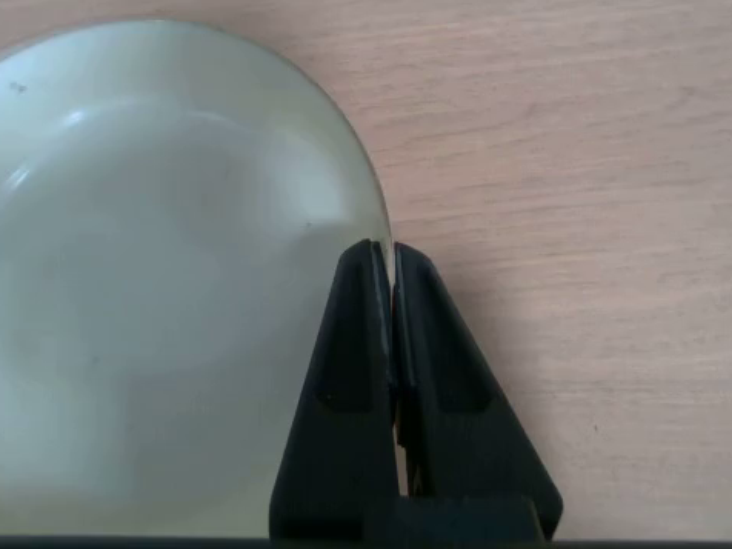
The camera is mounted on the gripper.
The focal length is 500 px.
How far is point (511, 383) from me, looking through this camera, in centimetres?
12.2
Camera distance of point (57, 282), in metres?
0.147
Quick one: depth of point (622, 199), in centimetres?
13.5
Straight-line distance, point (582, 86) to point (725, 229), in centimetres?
5.4
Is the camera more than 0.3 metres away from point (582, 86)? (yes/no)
No.
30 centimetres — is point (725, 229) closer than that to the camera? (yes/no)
Yes.
